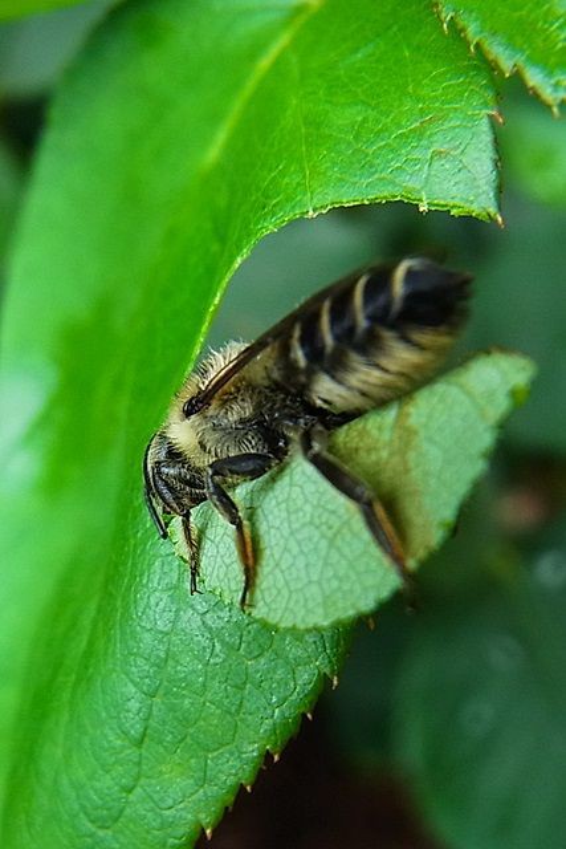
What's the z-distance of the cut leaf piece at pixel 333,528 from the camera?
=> The cut leaf piece at pixel 333,528 sits about 0.046 m away.
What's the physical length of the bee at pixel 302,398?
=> Approximately 0.011 m.
